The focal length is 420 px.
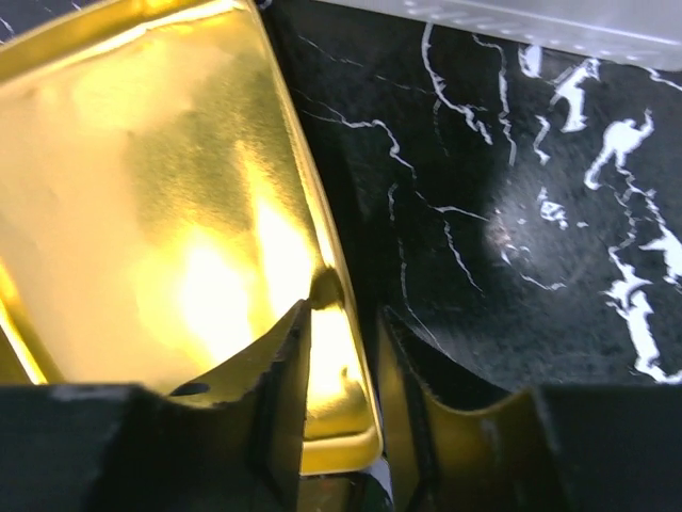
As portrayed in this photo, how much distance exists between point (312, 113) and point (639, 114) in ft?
0.311

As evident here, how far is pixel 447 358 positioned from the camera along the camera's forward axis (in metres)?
0.095

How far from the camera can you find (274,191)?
0.143m

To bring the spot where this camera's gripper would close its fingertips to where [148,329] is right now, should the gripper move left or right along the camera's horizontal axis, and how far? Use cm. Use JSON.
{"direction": "left", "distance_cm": 8.1}

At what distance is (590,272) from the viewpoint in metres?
0.131

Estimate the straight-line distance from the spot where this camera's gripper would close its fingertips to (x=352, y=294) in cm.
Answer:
0.8

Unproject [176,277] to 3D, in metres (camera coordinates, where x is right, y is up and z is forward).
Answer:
(-0.066, -0.007, 0.163)

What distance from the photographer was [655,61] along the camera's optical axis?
4.27 inches

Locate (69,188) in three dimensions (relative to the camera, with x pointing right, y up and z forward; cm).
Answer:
(-10.8, 2.8, 16.2)

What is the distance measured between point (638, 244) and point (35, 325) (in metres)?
0.243

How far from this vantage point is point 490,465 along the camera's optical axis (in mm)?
41

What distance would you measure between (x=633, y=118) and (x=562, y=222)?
33 millimetres

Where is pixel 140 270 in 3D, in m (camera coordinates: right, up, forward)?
(-0.082, -0.004, 0.166)

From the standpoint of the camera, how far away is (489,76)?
0.120 m

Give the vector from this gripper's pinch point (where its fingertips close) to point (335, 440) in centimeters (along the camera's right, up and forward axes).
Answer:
(-0.2, -5.3, 1.9)

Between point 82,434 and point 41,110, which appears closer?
point 82,434

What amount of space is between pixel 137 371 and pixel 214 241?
0.255ft

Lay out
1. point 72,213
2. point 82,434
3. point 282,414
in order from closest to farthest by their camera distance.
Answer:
point 82,434 < point 282,414 < point 72,213

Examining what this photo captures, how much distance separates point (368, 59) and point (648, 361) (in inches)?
5.21

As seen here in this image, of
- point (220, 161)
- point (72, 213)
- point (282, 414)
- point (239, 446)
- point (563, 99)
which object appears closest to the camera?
point (239, 446)

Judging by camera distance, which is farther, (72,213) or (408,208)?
(72,213)

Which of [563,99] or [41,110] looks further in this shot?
[41,110]

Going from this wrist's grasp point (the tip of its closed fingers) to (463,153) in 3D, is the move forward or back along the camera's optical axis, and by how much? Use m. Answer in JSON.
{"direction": "back", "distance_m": 0.021}

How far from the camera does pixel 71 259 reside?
17.3 cm

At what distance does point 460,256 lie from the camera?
13.8 cm

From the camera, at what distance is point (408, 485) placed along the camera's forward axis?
0.231 feet

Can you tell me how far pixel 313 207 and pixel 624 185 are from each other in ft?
0.311
